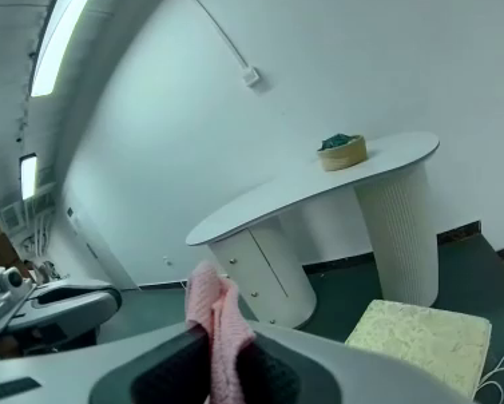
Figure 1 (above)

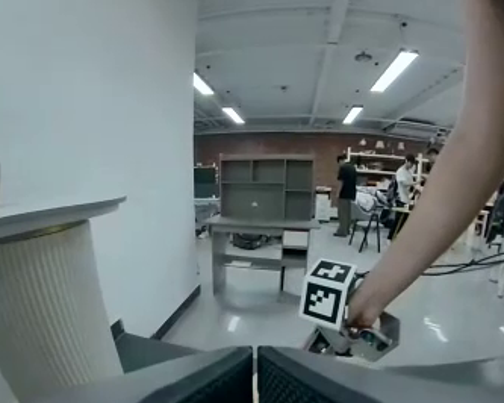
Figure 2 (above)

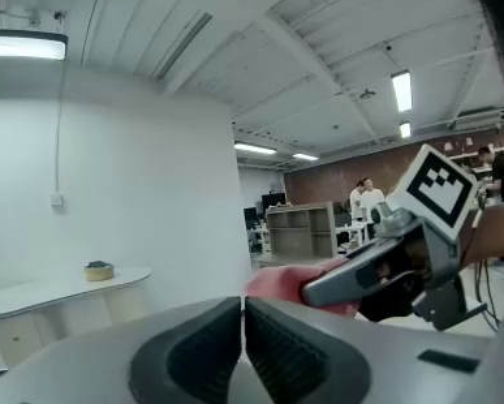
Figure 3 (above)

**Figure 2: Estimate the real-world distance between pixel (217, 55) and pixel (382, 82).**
89.2 inches.

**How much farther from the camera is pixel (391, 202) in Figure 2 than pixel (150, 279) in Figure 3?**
88.3 inches.

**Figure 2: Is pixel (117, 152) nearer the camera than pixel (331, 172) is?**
Yes.

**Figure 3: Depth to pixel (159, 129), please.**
70.7 inches.

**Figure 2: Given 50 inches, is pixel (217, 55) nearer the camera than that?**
No.

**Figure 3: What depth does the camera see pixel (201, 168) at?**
83.9 inches.

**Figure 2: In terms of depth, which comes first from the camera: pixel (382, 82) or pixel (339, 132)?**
Pixel (382, 82).

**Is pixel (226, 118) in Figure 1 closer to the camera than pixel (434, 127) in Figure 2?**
Yes.

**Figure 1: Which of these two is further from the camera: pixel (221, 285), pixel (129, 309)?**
Pixel (129, 309).

